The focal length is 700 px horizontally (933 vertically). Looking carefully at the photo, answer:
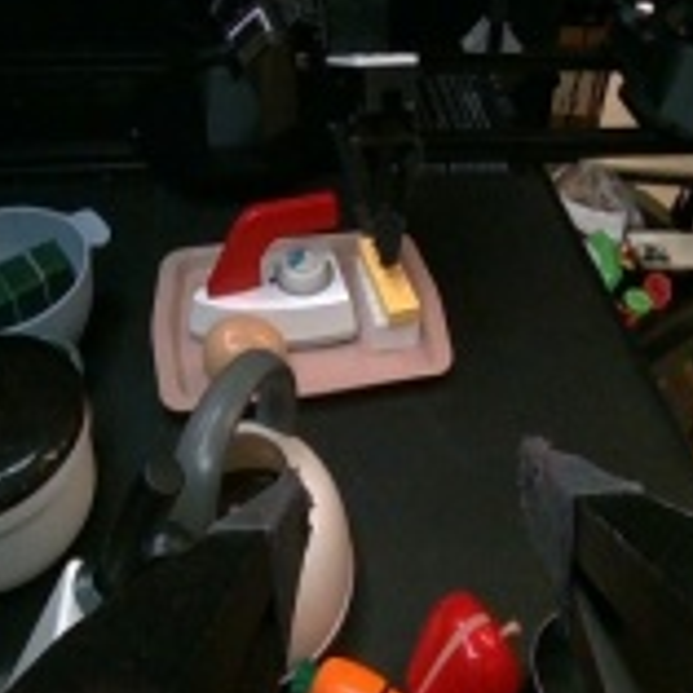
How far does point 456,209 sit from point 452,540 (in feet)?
0.986

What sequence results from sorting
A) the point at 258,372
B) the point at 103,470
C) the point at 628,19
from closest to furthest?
the point at 258,372 < the point at 103,470 < the point at 628,19

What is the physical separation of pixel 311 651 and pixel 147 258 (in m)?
0.336

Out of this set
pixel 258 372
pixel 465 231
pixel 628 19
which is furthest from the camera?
pixel 628 19

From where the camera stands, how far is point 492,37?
2.820 feet

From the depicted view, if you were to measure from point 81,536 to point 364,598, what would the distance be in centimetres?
17.6

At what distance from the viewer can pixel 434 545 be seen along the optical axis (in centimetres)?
43.0

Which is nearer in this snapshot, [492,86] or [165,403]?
[165,403]

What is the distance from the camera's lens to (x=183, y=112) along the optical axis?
2.392 feet

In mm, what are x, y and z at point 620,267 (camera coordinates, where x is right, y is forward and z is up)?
(356, 877, 78)

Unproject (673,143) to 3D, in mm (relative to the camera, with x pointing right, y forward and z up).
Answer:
(358, 735, 167)

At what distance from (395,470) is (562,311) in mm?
201

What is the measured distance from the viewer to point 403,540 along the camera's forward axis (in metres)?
0.432

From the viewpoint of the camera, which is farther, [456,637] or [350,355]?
[350,355]

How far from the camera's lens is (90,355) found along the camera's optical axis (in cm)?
53.4

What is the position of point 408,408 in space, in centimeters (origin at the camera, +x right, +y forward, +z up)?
(4.5, 50.2, -3.4)

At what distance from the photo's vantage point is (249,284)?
1.755 ft

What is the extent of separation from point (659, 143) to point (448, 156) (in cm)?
23.9

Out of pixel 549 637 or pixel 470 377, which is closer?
pixel 549 637

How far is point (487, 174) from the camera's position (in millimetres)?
702

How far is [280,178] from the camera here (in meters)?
0.671

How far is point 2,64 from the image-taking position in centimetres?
80.5

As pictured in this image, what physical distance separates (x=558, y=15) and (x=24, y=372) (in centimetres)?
70.2
